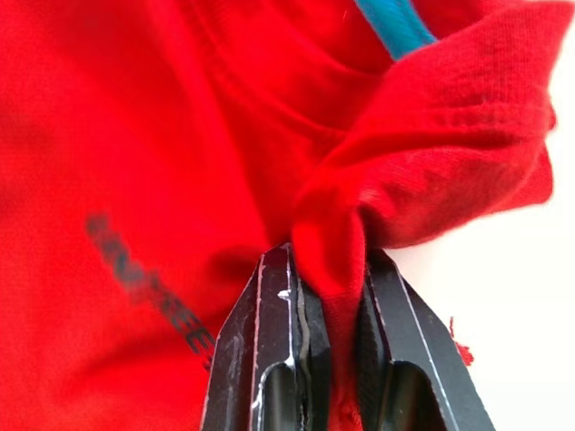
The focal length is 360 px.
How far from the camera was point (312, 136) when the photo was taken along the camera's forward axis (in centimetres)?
9.2

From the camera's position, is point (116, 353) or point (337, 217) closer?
point (337, 217)

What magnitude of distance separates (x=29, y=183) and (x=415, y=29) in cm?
10.5

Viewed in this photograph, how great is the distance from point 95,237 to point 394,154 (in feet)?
0.254

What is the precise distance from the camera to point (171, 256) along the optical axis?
0.304 ft

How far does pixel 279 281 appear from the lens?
0.068m

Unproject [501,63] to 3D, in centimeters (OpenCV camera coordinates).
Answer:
(4.0, -2.8, 6.5)

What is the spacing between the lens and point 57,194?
3.57 inches

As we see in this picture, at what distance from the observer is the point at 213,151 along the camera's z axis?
0.308 ft

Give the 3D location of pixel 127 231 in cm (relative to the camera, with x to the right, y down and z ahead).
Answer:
(-4.2, 0.4, 9.3)

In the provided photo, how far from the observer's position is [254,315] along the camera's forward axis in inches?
2.52

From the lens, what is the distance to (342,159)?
0.251 ft

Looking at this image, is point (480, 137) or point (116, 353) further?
point (116, 353)

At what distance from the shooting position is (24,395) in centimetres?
9.1

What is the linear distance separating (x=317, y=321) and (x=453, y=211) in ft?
0.110

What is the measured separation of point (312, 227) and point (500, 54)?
0.160 feet

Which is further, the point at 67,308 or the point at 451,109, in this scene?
the point at 67,308

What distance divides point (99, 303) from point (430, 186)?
8.6 cm

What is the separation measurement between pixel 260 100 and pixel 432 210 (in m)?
0.052

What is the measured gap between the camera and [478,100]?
0.066m

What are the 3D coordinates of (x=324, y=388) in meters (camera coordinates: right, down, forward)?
(0.007, 0.031, 0.063)
